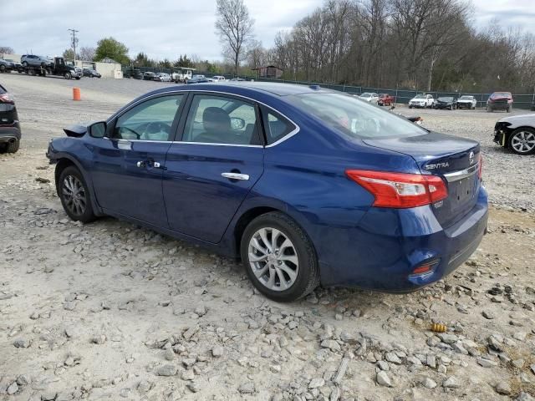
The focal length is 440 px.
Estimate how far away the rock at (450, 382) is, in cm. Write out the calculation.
Opposite edges: (442, 384), (460, 384)
True size ≈ 10.4 cm
Size in the image = 460 - 442 = 18 px
Depth = focal length * true size / size in the image = 440 * 10.4 / 18 = 254.2 cm
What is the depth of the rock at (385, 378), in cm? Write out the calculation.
Opposite edges: (378, 370), (390, 387)
True size ≈ 11.8 cm
Size in the image = sqrt((390 - 378)^2 + (387 - 370)^2) = 21 px
Depth = focal length * true size / size in the image = 440 * 11.8 / 21 = 247.2 cm
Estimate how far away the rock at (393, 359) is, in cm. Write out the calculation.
Opposite edges: (385, 354), (401, 361)
True size ≈ 11.4 cm
Size in the image = sqrt((401 - 385)^2 + (361 - 354)^2) = 17 px
Depth = focal length * true size / size in the image = 440 * 11.4 / 17 = 295.1 cm
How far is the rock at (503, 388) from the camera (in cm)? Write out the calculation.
Opposite edges: (494, 388), (511, 388)
True size ≈ 9.6 cm
Size in the image = 511 - 494 = 17 px
Depth = focal length * true size / size in the image = 440 * 9.6 / 17 = 248.5 cm
